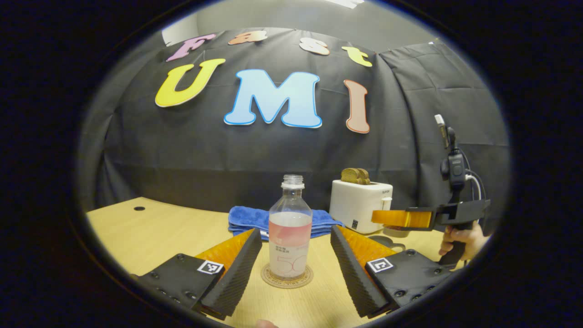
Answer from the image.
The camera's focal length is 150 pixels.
1. Estimate how far from the lens pixel (256, 197) is.
0.528 m
2. Estimate the camera's range to pixel (325, 72).
0.551 m
3. What's the range from the camera to pixel (226, 150)?
0.514 m
4. distance from camera to pixel (409, 161)?
0.577 m
5. So how far is pixel (325, 72) from pixel (409, 161)?
0.663 m
